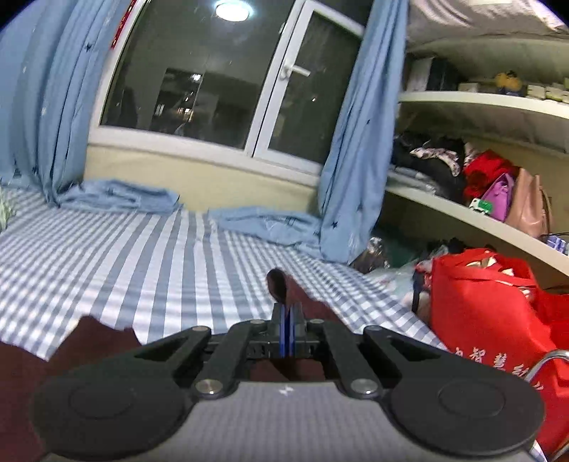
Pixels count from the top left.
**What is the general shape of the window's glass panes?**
Four-sided, roughly rectangular

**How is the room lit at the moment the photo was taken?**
The room is brightly and fairly evenly lit.

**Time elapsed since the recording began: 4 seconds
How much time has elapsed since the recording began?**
4 seconds

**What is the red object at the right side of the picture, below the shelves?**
A red bag

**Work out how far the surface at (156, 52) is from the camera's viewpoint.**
About 907 millimeters

